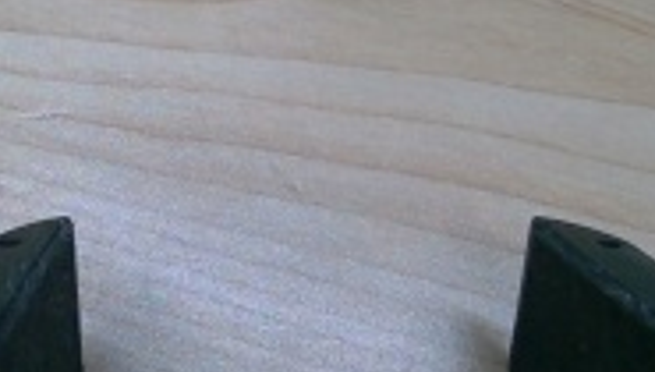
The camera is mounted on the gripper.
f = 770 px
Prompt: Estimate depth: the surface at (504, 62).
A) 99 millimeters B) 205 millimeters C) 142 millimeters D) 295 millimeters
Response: C

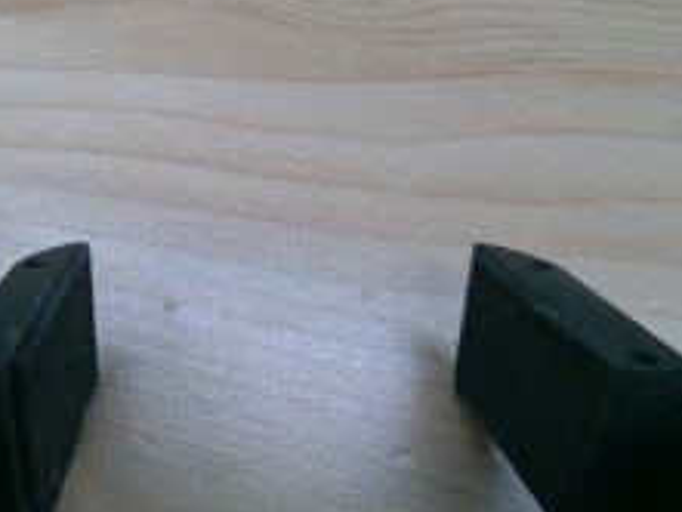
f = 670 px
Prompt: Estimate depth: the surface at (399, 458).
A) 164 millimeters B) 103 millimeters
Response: B

